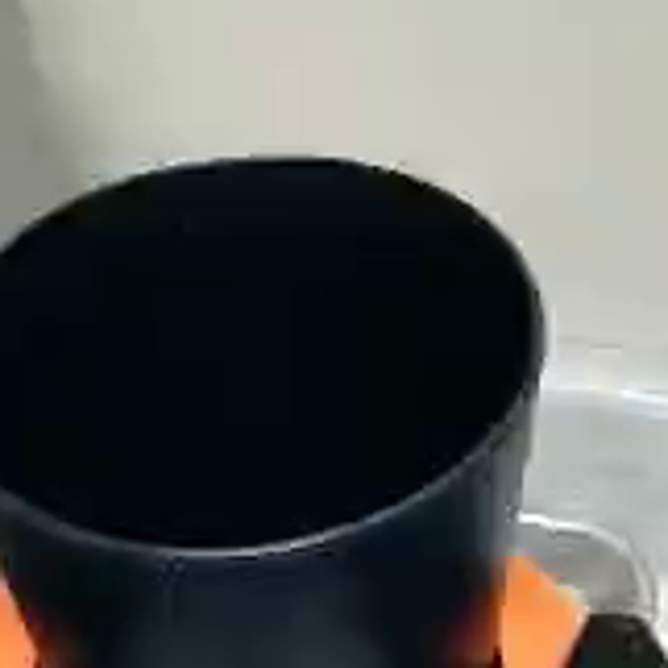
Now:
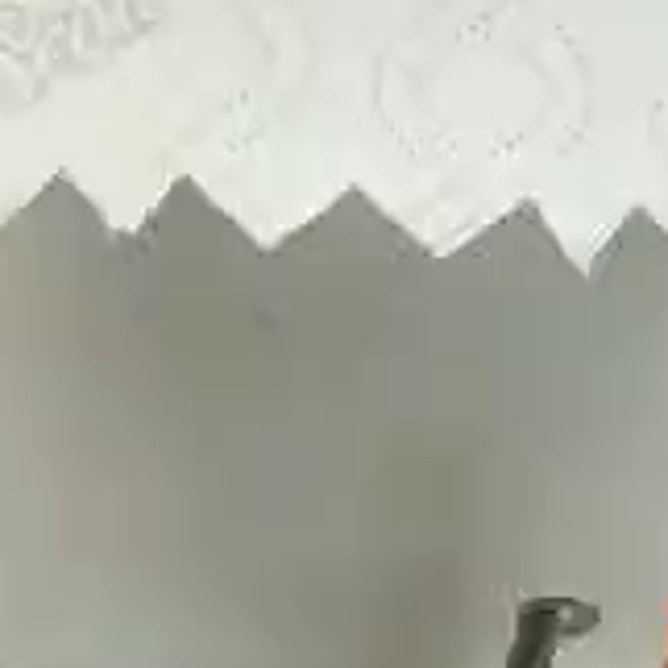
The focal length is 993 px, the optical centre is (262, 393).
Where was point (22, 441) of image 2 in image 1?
out of view
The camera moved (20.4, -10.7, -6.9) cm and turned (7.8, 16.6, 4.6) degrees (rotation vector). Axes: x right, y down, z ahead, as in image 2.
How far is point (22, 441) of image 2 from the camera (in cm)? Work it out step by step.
Match in image 1: out of view, so can't triangulate
Depth by eye ~ 41.5 cm
